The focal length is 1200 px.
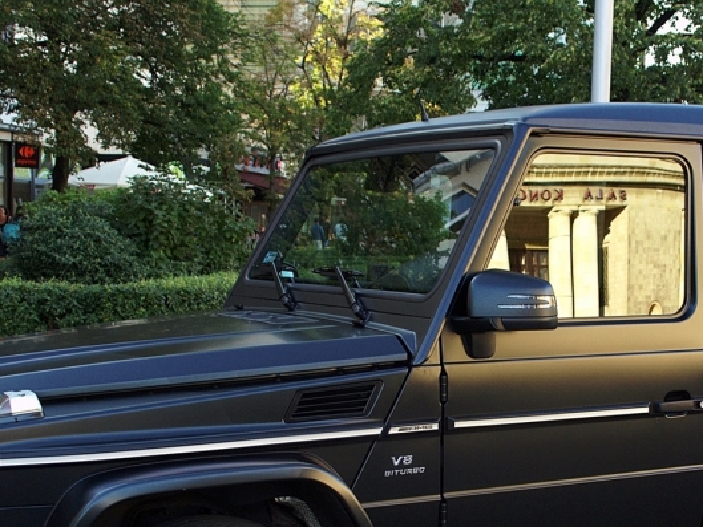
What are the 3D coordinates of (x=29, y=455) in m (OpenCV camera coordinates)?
(-0.86, 0.52, 3.34)

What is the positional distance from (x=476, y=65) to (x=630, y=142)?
58.7 feet

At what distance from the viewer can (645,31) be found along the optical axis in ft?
64.1

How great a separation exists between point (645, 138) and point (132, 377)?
1909mm

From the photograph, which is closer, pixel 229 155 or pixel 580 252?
pixel 580 252

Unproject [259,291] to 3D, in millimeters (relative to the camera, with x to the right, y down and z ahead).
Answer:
(-358, 116, 4904)

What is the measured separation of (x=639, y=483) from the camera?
4.02 meters

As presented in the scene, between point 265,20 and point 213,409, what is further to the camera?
point 265,20

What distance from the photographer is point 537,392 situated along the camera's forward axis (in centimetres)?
385

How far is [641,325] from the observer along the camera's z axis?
4044 mm

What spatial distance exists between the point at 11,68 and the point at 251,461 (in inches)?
622

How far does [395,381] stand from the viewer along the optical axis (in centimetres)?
369

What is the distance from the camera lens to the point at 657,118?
419cm

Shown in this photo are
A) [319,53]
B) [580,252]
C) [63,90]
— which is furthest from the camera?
[319,53]

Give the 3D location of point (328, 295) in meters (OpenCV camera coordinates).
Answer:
(-0.08, 0.12, 4.46)

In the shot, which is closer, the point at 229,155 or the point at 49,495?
the point at 49,495

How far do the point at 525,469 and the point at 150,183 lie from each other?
1053 centimetres

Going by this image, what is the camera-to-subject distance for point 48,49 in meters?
18.8

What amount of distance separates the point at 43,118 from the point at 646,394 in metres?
16.1

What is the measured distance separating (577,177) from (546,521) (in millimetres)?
1164

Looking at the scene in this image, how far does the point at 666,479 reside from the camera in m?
4.06

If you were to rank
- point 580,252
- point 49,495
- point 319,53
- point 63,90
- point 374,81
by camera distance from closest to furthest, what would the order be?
1. point 49,495
2. point 580,252
3. point 63,90
4. point 374,81
5. point 319,53

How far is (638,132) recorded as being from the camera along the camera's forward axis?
413 cm
